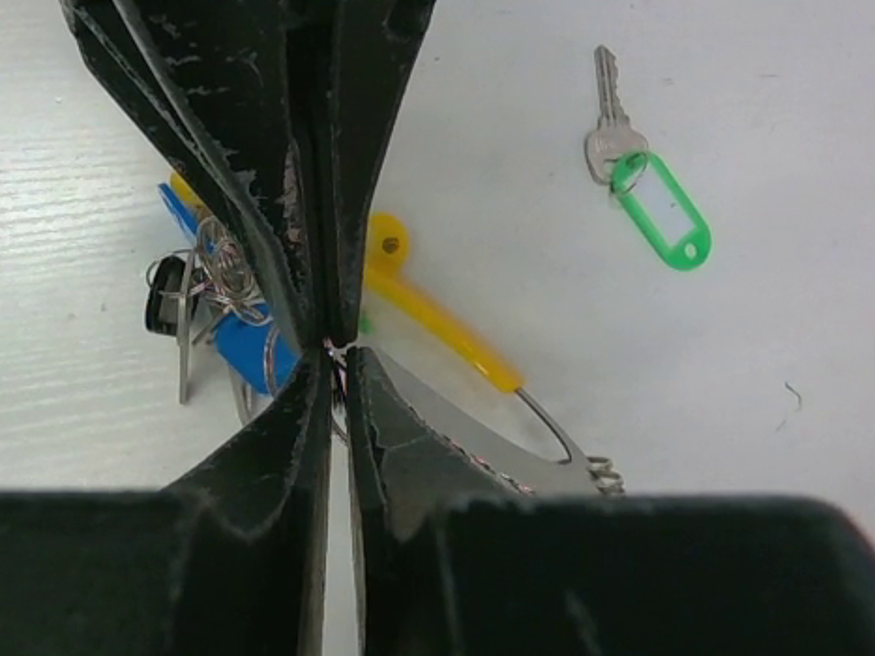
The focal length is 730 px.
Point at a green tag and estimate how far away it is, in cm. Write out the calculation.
Pixel: (667, 218)
Endpoints: (624, 158), (700, 263)
Size in the image = √((700 − 624)² + (263 − 158)²) = 130 px
True size ≈ 4.7 cm
Distance from the camera = focal length × true size ÷ size in the image = 730 × 4.7 ÷ 130 = 26.4 cm
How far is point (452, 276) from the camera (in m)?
0.249
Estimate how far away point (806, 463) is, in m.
0.260
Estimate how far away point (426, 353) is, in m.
0.244
